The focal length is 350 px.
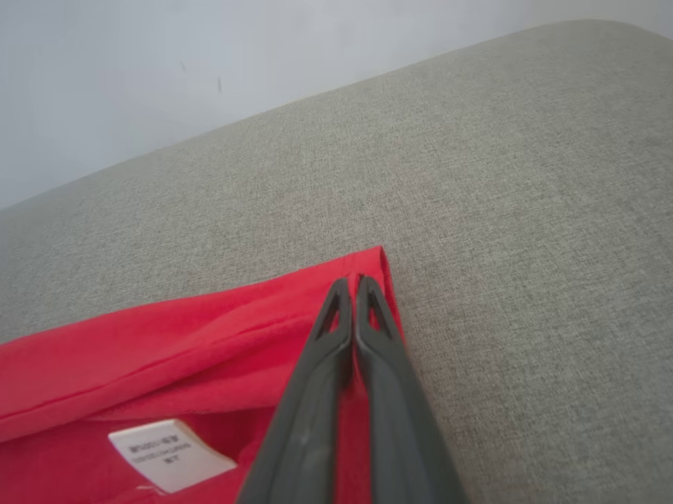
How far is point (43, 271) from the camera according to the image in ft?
0.78

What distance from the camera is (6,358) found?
16.6 cm

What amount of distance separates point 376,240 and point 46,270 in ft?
0.74

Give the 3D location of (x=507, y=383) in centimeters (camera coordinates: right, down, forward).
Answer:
(5.9, 4.5, 10.9)

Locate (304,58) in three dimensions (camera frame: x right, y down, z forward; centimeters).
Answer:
(-4.1, -25.4, 47.0)

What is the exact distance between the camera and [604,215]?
5.53 inches

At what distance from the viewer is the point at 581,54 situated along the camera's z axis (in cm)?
24.5

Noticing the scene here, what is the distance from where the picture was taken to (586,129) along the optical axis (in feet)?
0.59

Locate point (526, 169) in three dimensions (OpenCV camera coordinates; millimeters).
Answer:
(99, -43, 172)

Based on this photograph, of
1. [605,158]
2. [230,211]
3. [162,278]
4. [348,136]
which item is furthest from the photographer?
[348,136]

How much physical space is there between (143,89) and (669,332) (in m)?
0.59

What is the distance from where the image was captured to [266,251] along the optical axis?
186 millimetres

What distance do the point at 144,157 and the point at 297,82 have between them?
0.815 feet

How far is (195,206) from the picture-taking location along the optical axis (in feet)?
0.78

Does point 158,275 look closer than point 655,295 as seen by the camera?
No

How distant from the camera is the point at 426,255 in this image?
154 mm

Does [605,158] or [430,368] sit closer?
[430,368]

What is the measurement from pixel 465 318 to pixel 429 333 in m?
0.01

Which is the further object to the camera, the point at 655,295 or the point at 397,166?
the point at 397,166

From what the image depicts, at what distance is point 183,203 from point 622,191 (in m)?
0.26

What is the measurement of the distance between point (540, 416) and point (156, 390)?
5.33 inches

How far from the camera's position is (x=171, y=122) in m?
0.52

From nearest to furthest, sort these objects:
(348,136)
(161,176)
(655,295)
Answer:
(655,295), (348,136), (161,176)
